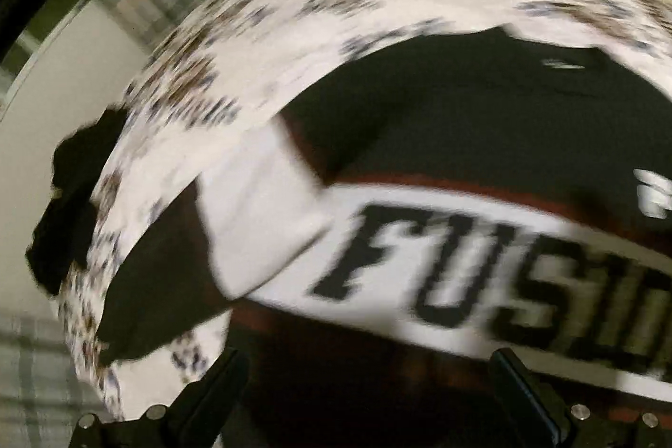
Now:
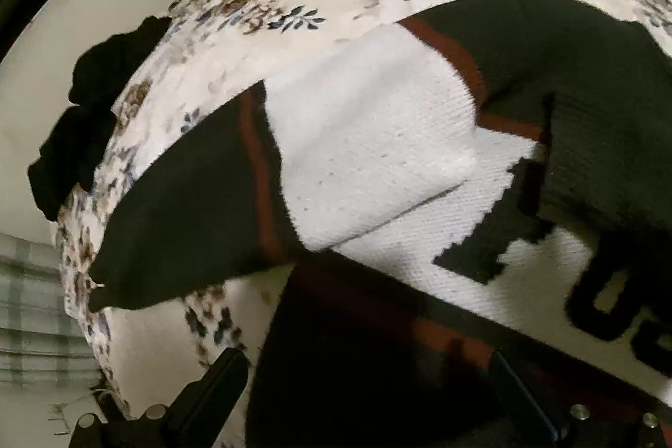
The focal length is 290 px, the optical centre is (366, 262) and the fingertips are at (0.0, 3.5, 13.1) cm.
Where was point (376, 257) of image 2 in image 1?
[275, 297]
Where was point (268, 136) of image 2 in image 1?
[203, 221]
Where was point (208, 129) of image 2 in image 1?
[166, 219]
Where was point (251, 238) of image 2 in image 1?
[200, 295]
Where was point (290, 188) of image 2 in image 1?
[217, 258]
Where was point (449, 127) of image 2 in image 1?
[301, 198]
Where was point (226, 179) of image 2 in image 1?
[181, 257]
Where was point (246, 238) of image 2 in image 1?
[197, 296]
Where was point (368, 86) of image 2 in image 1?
[252, 178]
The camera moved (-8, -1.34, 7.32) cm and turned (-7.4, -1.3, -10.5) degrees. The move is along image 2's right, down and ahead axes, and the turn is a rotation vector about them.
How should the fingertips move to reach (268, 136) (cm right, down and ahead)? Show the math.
Match in image 1: (203, 221)
Lens distortion: too large to triangulate
Depth by eye ≈ 18.1 cm
Right of the camera ≈ -6.9 cm
Down from the camera ≈ -8.8 cm
From the fingertips = (right, down, depth) - fingertips = (-6.9, -8.8, 18.1) - (0.0, 3.5, 13.1) = (-6.9, -12.3, 5.0) cm
If I closed now, would that point be between the fingertips? no
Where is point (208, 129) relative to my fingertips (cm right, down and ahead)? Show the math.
Match in image 1: (166, 219)
Lens distortion: too large to triangulate
Depth by eye ≈ 21.3 cm
Right of the camera ≈ -14.1 cm
Down from the camera ≈ -12.0 cm
From the fingertips = (right, down, depth) - fingertips = (-14.1, -12.0, 21.3) - (0.0, 3.5, 13.1) = (-14.1, -15.5, 8.2) cm
If I closed now, would that point be between the fingertips? no
